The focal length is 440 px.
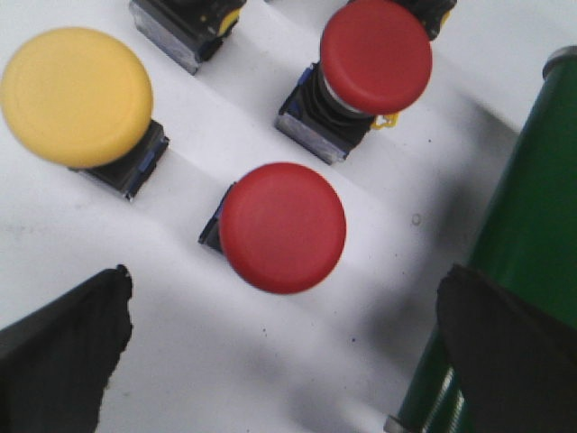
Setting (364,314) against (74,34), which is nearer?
(74,34)

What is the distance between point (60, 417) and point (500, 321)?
7.9cm

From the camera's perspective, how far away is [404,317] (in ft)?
0.70

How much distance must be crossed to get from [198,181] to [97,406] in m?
0.12

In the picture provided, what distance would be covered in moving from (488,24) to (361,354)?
19.0 cm

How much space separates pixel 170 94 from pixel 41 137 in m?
0.09

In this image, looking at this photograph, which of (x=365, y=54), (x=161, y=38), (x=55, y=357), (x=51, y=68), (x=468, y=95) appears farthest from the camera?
(x=468, y=95)

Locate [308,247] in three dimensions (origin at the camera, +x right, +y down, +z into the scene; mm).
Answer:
(6, 15, 129)

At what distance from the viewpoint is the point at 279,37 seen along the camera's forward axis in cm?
21.7

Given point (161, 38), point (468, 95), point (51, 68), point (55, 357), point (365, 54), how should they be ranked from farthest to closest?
point (468, 95) → point (161, 38) → point (365, 54) → point (51, 68) → point (55, 357)

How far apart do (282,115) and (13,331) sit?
14.1 cm

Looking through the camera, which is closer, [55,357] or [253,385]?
[55,357]

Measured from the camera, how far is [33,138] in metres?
0.12

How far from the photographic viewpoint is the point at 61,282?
0.18 m

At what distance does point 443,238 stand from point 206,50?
144 mm

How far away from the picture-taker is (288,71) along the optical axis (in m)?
0.21

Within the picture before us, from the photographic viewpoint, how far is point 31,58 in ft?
0.39

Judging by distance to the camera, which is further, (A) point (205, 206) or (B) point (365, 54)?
(A) point (205, 206)

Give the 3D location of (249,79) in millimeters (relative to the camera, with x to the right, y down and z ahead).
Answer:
(-19, -55, 210)

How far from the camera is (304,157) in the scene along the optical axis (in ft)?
0.70

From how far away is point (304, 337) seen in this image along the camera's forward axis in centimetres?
20.1

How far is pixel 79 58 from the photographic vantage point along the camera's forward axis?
121 millimetres

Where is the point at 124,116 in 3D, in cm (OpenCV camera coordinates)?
(-4.5, -2.2, 12.2)
